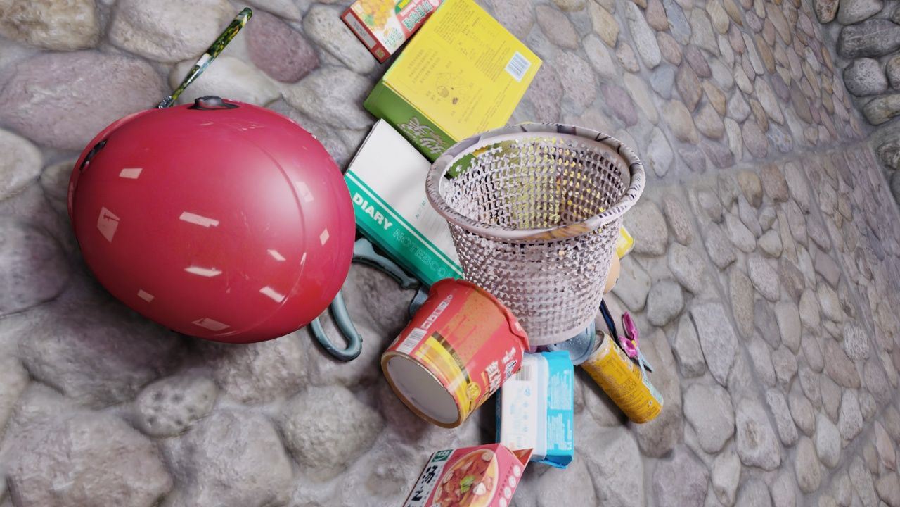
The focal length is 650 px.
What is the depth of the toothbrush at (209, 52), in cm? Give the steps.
Opposite edges: (251, 8), (162, 108)
True size across the view ≈ 13.9 cm
Size in the image = √((251 − 162)² + (108 − 8)²) = 134 px
Distance from the camera = focal length × true size ÷ size in the image = 650 × 13.9 ÷ 134 = 67.4 cm
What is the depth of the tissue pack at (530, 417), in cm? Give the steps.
Opposite edges: (536, 352), (536, 462)
True size across the view ≈ 13.1 cm
Size in the image = 462 − 352 = 110 px
Distance from the camera = focal length × true size ÷ size in the image = 650 × 13.1 ÷ 110 = 77.4 cm
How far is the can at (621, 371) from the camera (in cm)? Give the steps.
Opposite edges: (594, 345), (659, 413)
True size across the view ≈ 13.5 cm
Size in the image = √((659 − 594)² + (413 − 345)²) = 94 px
Distance from the camera = focal length × true size ÷ size in the image = 650 × 13.5 ÷ 94 = 93.4 cm
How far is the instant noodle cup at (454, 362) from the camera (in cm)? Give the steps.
Opposite edges: (495, 297), (414, 412)
True size across the view ≈ 15.3 cm
Size in the image = √((495 − 414)² + (412 − 297)²) = 141 px
Distance from the camera = focal length × true size ÷ size in the image = 650 × 15.3 ÷ 141 = 70.5 cm
